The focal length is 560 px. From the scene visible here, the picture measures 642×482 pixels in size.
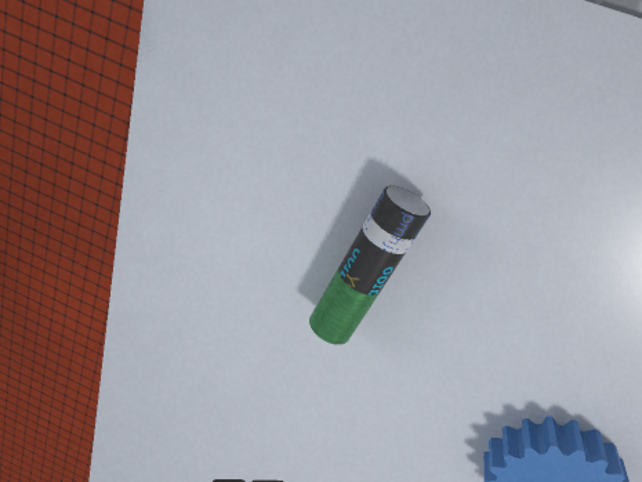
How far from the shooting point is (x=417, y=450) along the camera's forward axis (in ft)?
0.853

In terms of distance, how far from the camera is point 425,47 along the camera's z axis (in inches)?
7.13

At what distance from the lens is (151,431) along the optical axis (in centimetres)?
30.0

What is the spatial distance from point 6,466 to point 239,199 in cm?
196.4

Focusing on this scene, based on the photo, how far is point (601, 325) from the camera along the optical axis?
0.691ft

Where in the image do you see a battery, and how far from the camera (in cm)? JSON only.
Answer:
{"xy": [369, 264], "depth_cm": 20.1}

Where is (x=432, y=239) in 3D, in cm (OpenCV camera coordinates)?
(4.1, -0.1, 21.1)

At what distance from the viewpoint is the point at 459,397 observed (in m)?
0.241

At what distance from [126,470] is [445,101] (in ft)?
0.891

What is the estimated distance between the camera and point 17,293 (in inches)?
54.60

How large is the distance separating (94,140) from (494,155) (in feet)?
3.567

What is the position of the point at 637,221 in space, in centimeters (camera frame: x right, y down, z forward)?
(10.4, -0.6, 19.1)

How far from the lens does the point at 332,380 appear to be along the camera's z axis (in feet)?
0.831

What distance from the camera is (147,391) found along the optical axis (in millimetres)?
287

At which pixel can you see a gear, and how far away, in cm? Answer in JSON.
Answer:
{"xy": [562, 464], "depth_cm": 22.3}
